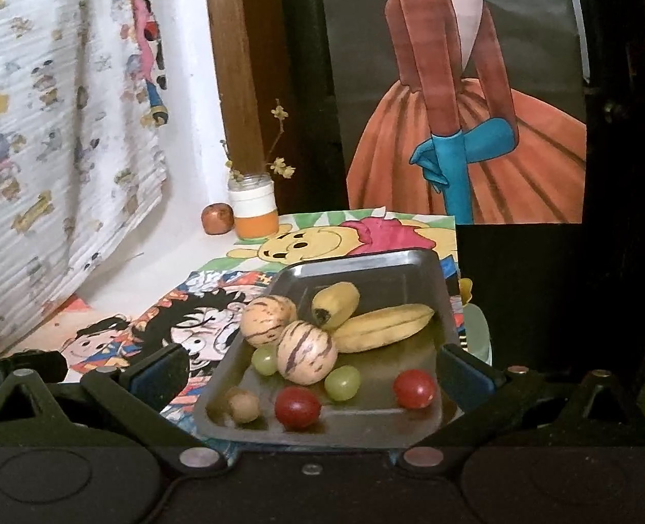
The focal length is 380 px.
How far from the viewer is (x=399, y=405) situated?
26.1 centimetres

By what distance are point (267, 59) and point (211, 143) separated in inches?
8.47

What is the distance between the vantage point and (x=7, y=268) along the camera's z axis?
1.119 ft

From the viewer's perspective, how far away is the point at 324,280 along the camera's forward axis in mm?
479

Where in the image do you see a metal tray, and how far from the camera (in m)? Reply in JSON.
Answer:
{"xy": [389, 263], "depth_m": 0.476}

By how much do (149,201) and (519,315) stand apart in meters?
0.93

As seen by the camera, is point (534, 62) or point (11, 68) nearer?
point (11, 68)

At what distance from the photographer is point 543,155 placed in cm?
75.5

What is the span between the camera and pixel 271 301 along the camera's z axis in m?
0.34

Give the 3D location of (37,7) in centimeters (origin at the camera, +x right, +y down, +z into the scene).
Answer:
(-37.8, -33.8, 31.2)

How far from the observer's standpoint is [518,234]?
0.85 m

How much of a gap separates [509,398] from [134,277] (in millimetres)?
605

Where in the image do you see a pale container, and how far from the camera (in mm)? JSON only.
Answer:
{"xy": [479, 332], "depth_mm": 763}

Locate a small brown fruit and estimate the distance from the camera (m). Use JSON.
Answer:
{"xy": [244, 406], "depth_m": 0.259}

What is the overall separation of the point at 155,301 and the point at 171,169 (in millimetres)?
307

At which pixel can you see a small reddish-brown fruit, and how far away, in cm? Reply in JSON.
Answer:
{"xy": [216, 218], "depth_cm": 71.4}

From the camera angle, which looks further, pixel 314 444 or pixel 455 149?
pixel 455 149

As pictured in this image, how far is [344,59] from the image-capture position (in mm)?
801

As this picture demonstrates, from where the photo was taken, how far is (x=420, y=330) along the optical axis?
0.34 meters

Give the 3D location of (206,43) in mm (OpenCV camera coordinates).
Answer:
(-234, -445, 660)
